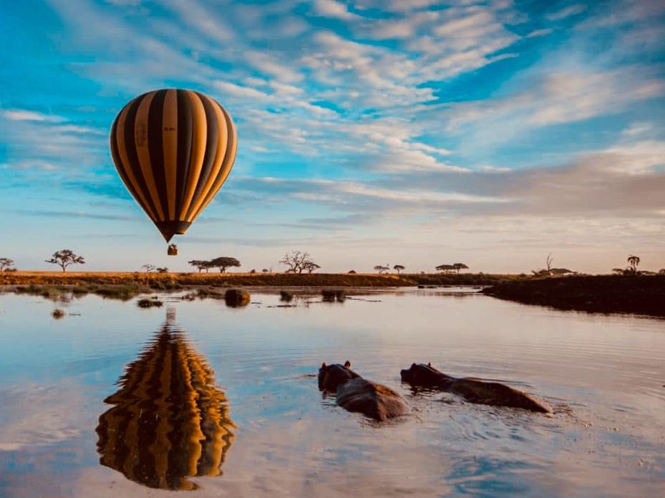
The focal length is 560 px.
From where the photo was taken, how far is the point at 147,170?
77.2 ft

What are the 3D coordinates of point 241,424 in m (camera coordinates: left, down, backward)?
(1.71, 3.29, -10.53)

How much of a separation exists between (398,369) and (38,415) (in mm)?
9900

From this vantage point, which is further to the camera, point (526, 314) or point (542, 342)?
point (526, 314)

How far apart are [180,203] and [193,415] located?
14528mm

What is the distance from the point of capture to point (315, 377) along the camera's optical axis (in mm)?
15312

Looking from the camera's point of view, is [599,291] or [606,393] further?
[599,291]

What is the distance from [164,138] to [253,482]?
60.0 ft

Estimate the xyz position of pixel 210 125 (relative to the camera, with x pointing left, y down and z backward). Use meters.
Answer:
(5.32, -5.35, -24.41)

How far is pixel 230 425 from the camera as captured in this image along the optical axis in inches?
408

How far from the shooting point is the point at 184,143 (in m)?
23.5

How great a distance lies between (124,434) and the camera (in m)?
9.70

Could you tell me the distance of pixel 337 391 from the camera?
42.8 feet

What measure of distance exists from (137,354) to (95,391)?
5767mm

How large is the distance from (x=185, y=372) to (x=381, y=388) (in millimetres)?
6289

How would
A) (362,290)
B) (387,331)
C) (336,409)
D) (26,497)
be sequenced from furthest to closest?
(362,290) > (387,331) > (336,409) > (26,497)

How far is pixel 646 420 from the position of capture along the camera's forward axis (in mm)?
11055

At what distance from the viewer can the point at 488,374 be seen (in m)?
16.3

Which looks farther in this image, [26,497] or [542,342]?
[542,342]

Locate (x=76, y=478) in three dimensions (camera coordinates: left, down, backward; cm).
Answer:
(354, 317, -776)

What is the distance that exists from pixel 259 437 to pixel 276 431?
0.43 meters

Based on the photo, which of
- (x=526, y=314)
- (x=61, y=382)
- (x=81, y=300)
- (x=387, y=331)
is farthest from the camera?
(x=81, y=300)

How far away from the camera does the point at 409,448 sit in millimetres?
9133
